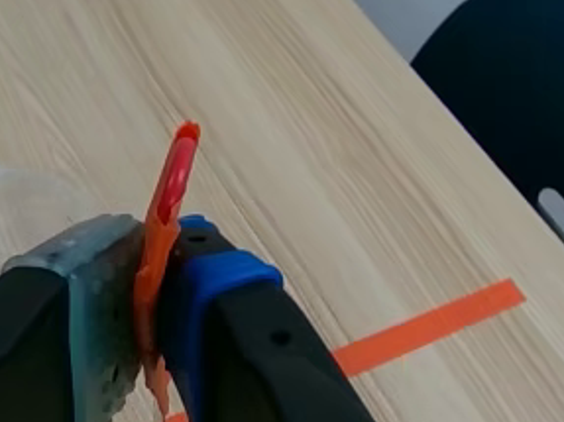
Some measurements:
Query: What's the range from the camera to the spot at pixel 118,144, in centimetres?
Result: about 53.3 cm
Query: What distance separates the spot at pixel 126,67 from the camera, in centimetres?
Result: about 58.1 cm
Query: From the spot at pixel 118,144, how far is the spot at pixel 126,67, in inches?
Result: about 3.1 in
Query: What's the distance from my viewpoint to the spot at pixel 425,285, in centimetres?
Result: about 52.3 cm
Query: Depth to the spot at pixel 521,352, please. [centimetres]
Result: about 50.9 cm
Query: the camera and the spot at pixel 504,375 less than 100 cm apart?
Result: yep
